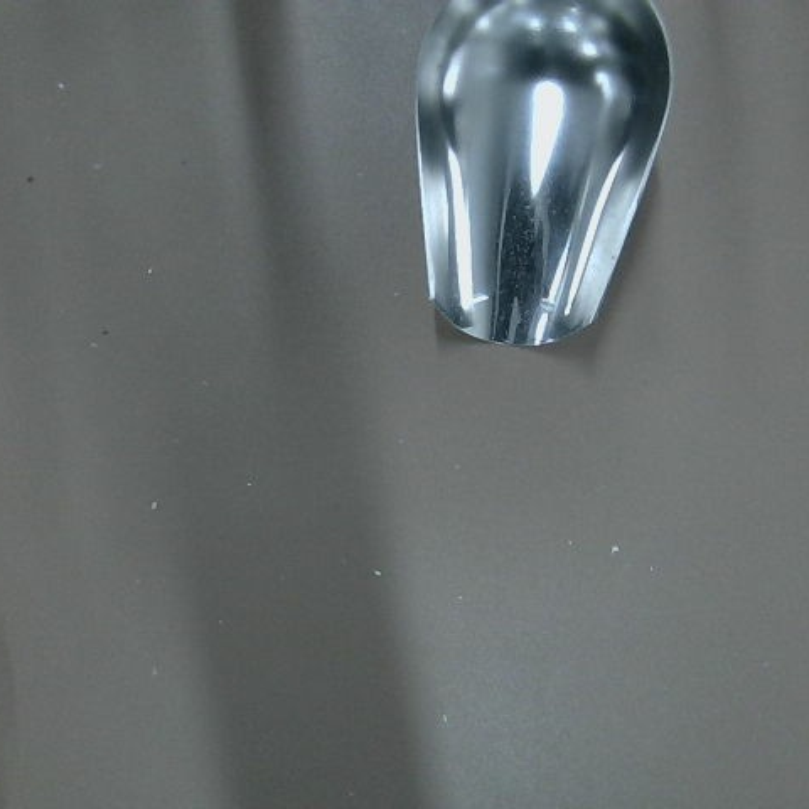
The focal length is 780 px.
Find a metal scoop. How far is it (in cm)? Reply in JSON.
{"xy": [545, 93], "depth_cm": 30.4}
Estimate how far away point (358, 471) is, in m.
0.335
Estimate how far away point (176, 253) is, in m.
0.338
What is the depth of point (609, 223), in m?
0.307
